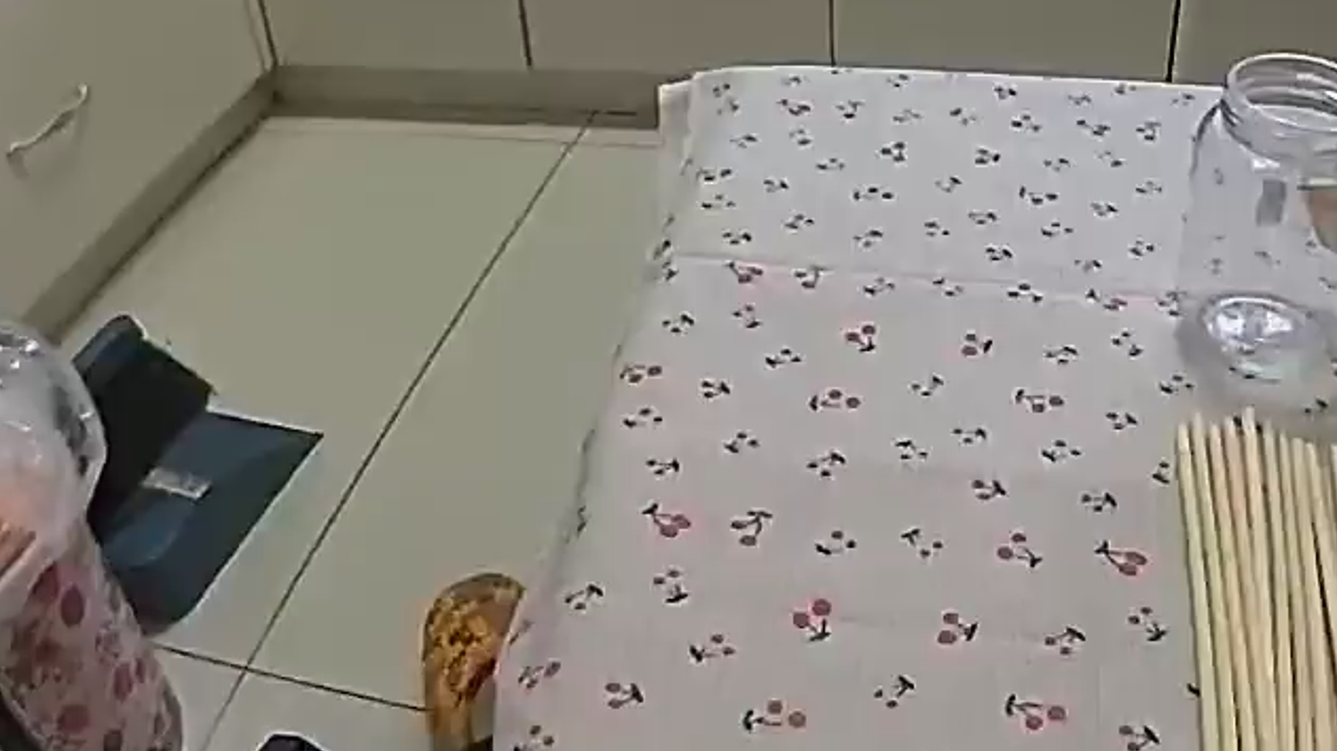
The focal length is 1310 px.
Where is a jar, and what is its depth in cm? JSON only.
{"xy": [1291, 149], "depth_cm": 46.2}
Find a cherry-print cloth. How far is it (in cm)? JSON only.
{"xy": [845, 684], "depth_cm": 40.6}
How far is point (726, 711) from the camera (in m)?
0.40
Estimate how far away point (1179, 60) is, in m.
1.36
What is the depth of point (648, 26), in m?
1.45
